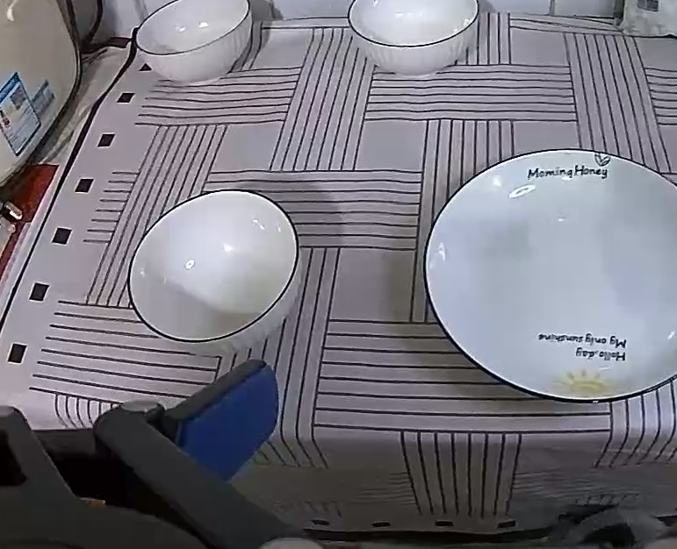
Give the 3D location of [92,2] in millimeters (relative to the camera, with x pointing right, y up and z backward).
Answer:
(-295, 298, -671)

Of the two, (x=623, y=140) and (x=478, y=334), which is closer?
(x=478, y=334)

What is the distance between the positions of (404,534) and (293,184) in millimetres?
315

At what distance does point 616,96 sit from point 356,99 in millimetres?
232

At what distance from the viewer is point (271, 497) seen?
1.603 ft

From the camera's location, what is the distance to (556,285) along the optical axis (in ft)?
1.387

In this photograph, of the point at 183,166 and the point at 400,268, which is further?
the point at 183,166

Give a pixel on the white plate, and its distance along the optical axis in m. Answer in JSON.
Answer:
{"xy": [576, 277], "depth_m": 0.422}

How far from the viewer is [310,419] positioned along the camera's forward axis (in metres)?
0.406

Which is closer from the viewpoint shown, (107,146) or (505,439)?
(505,439)

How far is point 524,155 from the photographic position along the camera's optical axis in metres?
0.457

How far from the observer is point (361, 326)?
1.435 feet

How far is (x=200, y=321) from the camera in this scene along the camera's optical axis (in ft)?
1.450

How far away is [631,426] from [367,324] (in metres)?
0.183

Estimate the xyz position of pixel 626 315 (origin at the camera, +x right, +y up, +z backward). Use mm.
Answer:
(185, -29, -397)

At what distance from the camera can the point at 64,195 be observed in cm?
56.3

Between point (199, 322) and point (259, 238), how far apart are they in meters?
0.071

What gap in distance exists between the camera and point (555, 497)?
451 mm
